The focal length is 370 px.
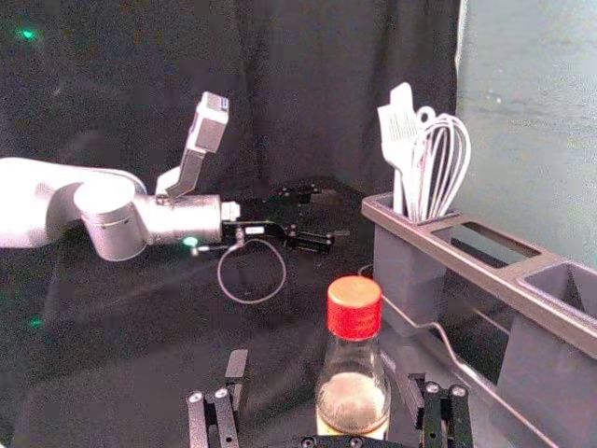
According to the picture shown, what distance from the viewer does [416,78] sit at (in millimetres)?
867

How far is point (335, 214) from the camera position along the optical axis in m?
0.742

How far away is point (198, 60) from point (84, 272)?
465mm

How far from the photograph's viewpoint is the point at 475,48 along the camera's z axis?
0.816 meters

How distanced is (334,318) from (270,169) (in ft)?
2.401

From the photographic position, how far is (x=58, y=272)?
0.564 m

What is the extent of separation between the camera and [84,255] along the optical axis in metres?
0.604

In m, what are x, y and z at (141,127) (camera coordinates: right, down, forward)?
(-0.330, -0.206, 0.771)

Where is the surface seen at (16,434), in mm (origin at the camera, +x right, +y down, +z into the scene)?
(-252, 187, 327)

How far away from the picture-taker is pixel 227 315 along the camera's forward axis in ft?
1.486

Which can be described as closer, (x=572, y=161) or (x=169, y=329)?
(x=169, y=329)

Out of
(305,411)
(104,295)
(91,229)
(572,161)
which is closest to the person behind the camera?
(305,411)

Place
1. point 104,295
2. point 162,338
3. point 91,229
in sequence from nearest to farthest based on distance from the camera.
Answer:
point 91,229
point 162,338
point 104,295

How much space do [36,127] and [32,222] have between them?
0.461 meters

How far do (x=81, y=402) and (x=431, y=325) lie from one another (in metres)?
0.334

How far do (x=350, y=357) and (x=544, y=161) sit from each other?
743mm

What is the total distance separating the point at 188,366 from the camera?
0.383 meters

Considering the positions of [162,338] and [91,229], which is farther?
[162,338]

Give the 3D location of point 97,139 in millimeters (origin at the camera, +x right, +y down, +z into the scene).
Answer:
(-415, -178, 757)

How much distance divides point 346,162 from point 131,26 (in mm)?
556

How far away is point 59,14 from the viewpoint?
654mm

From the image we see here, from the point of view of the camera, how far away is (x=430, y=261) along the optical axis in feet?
1.050

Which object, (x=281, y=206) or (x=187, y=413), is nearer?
(x=187, y=413)
